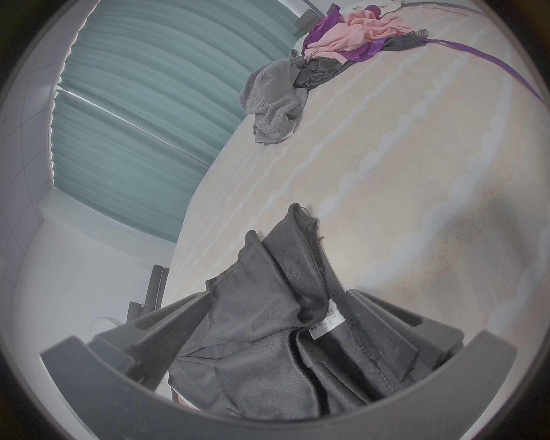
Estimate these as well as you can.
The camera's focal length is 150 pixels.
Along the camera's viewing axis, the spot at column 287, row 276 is 130 mm out.
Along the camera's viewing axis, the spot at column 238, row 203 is 304 mm out.
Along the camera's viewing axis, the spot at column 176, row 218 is 1904 mm out.
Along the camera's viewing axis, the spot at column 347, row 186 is 130 mm out.
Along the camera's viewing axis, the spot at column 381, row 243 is 91 mm out.
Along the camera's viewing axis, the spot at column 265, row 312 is 118 mm out.
